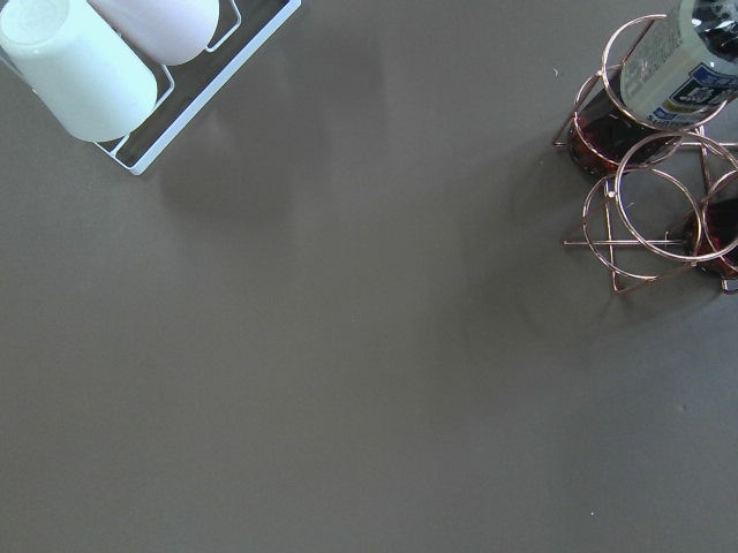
depth at pixel (610,399) - 42.0 centimetres.
camera-to-cup rack @ (173,141) distance - 47.9 centimetres.
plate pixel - Plate not found.
